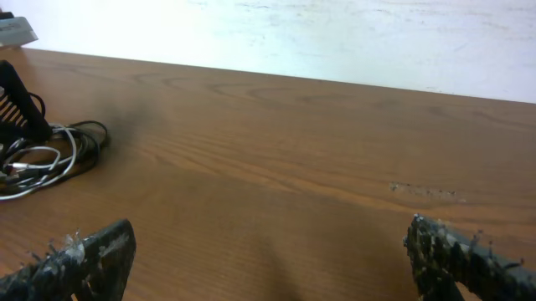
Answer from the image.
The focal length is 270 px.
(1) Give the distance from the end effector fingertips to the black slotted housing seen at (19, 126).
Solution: Approx. 0.294 metres
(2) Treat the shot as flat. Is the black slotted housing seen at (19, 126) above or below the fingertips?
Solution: Above
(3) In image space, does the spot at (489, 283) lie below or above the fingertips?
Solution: Below
